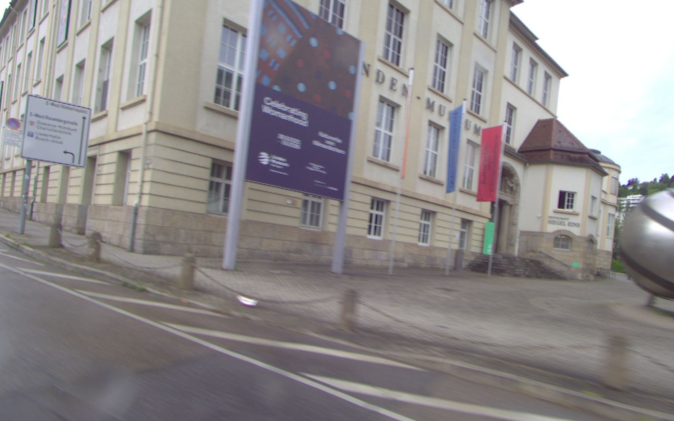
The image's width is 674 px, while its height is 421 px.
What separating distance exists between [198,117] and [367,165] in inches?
335

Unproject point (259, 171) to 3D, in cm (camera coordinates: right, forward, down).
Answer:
(-226, 1335, -108)

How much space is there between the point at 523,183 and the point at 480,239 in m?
8.31

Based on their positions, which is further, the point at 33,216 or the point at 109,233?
the point at 33,216

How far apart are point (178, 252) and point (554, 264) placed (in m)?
27.6

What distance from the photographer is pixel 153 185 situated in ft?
48.1

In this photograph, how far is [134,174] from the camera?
51.8ft

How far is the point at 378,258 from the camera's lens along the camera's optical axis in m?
21.9

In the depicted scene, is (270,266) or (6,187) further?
(6,187)

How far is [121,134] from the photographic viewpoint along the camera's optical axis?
16919 mm

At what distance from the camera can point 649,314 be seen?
37.9 feet

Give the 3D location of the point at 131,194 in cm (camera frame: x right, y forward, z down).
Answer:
(-701, 1583, -52)

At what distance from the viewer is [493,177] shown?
23.9 m

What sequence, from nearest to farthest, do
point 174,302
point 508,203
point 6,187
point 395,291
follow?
point 174,302 < point 395,291 < point 508,203 < point 6,187

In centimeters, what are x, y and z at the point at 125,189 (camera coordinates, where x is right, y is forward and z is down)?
(-791, 1737, -71)

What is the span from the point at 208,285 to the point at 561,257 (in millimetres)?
29780

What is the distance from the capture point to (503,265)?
1035 inches

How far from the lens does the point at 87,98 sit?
2115cm

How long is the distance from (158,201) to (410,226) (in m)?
13.2

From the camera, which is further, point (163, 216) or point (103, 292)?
point (163, 216)

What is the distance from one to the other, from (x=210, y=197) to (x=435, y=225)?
44.5ft

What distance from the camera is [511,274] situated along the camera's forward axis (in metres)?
25.3

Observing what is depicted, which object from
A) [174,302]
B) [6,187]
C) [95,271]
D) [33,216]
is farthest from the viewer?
[6,187]
